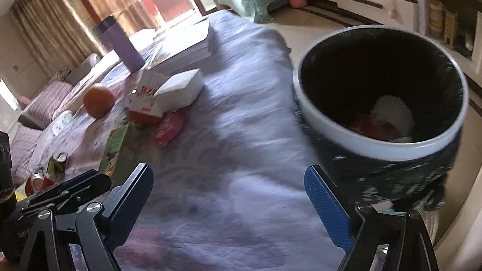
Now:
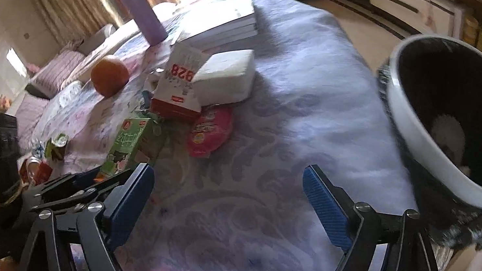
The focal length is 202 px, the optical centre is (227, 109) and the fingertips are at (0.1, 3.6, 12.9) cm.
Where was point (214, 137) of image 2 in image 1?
[169, 132]
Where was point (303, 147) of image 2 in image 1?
[225, 130]
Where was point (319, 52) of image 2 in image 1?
[249, 63]
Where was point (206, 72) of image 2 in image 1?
[163, 89]
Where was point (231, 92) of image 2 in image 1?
[179, 100]
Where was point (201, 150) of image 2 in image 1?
[161, 141]
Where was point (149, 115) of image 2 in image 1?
[128, 123]
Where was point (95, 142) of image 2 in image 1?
[90, 154]
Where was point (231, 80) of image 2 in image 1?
[177, 92]
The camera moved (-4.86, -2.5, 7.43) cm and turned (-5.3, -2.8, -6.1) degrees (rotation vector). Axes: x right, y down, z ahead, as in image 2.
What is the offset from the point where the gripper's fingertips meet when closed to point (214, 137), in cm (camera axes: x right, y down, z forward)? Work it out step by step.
In image 1: (169, 132)
Lens distortion: too large to triangulate
Depth ≈ 16.5 cm
Right of the camera = (x - centre x) × depth / focal length = (214 - 227) × 16.5 / 202 = -1.1 cm
Down from the camera = (y - centre y) × depth / focal length = (137 - 109) × 16.5 / 202 = 2.3 cm
Offset = (right, down, depth) - fingertips = (-1.1, 2.3, 16.5) - (0.1, 3.6, 12.9) = (-1.2, -1.3, 3.6) cm
Would the fingertips close on that exact spot? no
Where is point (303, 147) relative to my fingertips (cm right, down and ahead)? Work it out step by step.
In image 1: (225, 130)
Lens distortion: too large to triangulate
Depth ≈ 14.1 cm
Right of the camera ≈ 5.7 cm
Down from the camera ≈ 2.9 cm
Offset = (right, down, depth) - fingertips = (5.7, 2.9, 14.1) - (0.1, 3.6, 12.9) = (5.6, -0.7, 1.2) cm
Would the fingertips close on that exact spot? no
